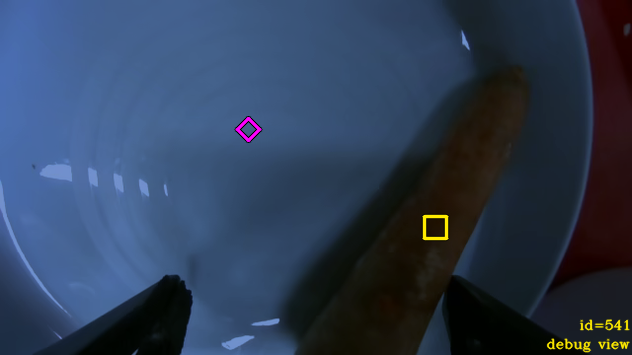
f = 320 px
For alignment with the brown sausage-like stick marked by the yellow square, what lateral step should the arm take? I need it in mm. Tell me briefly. From here, 34 millimeters to the right.
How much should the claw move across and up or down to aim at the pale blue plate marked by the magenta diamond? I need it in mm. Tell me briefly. Shift 19 millimeters to the left and 44 millimeters up.
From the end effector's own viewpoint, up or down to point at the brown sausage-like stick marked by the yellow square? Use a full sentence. It has to go up to point at the brown sausage-like stick marked by the yellow square.
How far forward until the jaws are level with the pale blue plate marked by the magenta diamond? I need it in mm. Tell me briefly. 20 millimeters.
